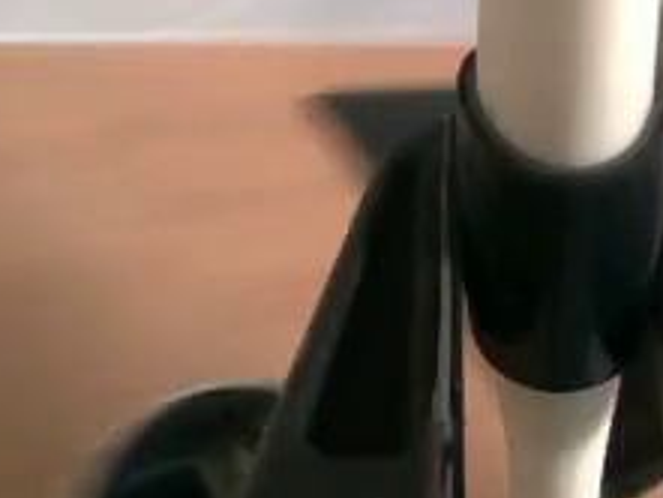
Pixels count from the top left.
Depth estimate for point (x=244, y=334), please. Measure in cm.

approximately 65.3 cm

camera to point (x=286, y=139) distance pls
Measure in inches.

approximately 31.6 in

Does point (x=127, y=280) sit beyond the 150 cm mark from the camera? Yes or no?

no

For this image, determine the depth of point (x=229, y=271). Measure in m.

approximately 0.683 m

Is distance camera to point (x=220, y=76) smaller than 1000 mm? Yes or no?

yes

